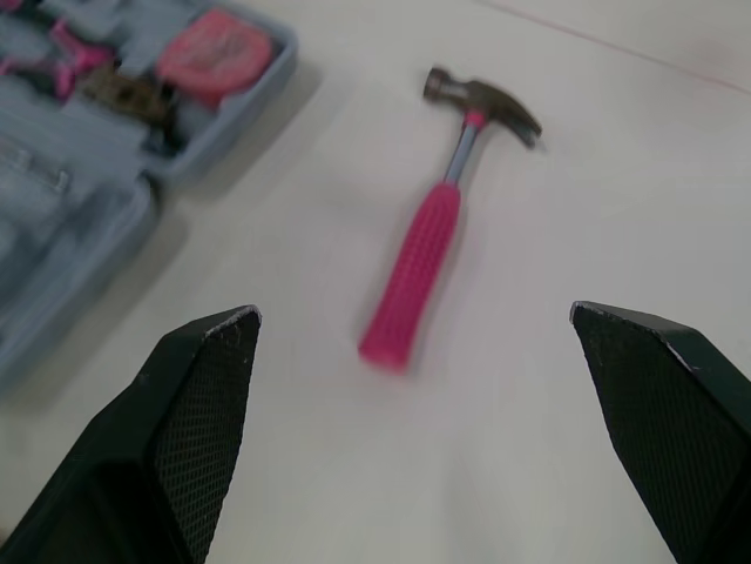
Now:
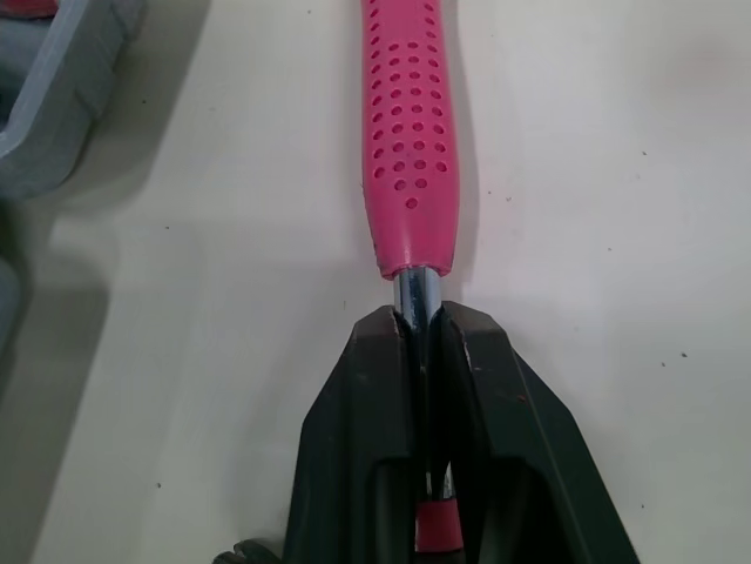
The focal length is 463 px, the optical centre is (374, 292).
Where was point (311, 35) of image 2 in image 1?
[329, 165]
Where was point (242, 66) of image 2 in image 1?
[292, 168]
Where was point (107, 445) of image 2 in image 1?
[165, 306]
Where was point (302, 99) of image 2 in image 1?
[311, 193]
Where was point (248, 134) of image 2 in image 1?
[280, 200]
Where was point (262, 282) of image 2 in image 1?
[256, 265]
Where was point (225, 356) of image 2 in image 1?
[228, 289]
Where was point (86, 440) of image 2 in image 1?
[158, 300]
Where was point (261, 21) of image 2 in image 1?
[310, 150]
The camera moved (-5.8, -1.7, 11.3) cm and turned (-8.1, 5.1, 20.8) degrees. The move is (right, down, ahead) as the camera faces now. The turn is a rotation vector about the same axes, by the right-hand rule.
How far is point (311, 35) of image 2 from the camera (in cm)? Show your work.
Match in image 1: (329, 165)
Lens distortion: small
With the camera's turn undone = (329, 165) rotated by (8.1, -5.1, -20.8) degrees = (227, 124)
Parallax in y = 124 − 35 = 89 px
Pixels from centre = 124 − 292 = -168 px
Depth = (focal length × move down − pixels from centre × move ahead) / parallax = (463 × (-1.7) − (-168) × 11.3) / 89 = (-787.1 − (-1898.4)) / 89 = 1111.3 / 89 = 12.5 cm
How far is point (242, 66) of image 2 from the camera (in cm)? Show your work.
Match in image 1: (292, 168)
Lens distortion: small
With the camera's turn undone = (292, 168) rotated by (8.1, -5.1, -20.8) degrees = (191, 140)
Parallax in y = 140 − 66 = 74 px
Pixels from centre = 140 − 292 = -152 px
Depth = (focal length × move down − pixels from centre × move ahead) / parallax = (463 × (-1.7) − (-152) × 11.3) / 74 = (-787.1 − (-1717.6)) / 74 = 930.5 / 74 = 12.6 cm
